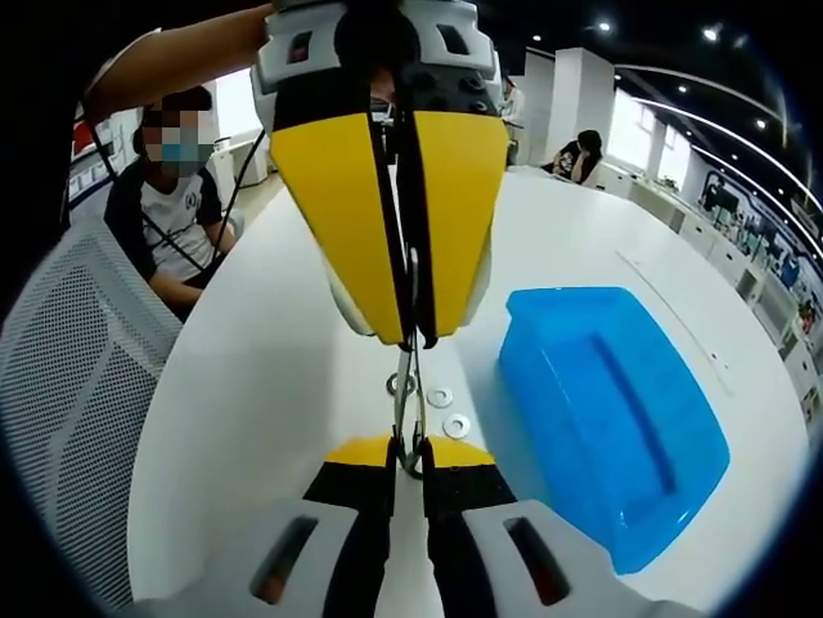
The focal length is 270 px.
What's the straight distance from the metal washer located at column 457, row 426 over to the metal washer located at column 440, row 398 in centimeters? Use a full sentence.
Going straight from the metal washer located at column 457, row 426 to the metal washer located at column 440, row 398 covers 2.1 centimetres.
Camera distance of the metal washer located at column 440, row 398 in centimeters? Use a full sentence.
From the lens, the metal washer located at column 440, row 398 is about 16.1 centimetres away.
